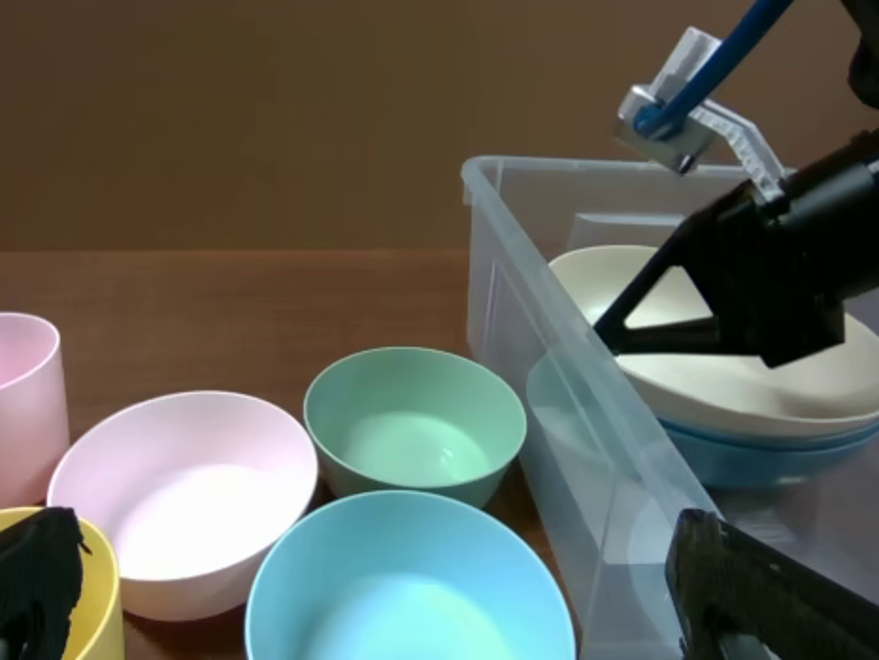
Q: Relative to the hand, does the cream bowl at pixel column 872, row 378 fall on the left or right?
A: right
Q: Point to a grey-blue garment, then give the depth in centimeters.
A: not found
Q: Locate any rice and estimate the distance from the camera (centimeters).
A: no rice visible
